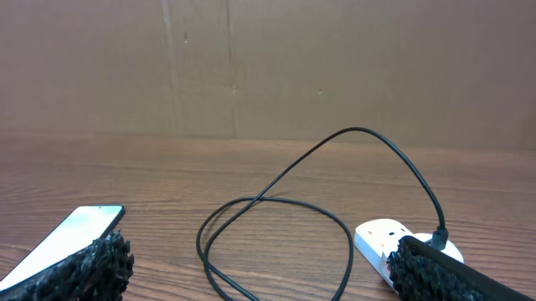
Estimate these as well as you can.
- Looking at the image, does the phone at (92, 221) sit to the right of the end effector?
Options: No | Yes
- No
- How far are you from the black plug at (440, 237)? Measure from the fingertips.
Options: 225 mm | 370 mm
- 225 mm
- How far ahead, along the approach direction, is the phone at (92, 221) from the gripper fingers?
Options: 670 mm | 133 mm | 391 mm | 228 mm
- 228 mm
